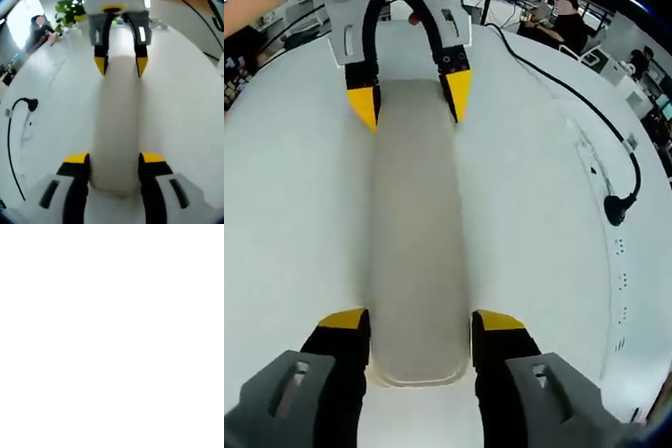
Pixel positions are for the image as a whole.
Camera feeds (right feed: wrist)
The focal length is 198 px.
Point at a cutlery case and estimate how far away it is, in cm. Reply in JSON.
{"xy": [413, 233], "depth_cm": 10.5}
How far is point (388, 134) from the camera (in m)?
0.128
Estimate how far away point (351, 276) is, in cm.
12.6
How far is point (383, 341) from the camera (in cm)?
8.6
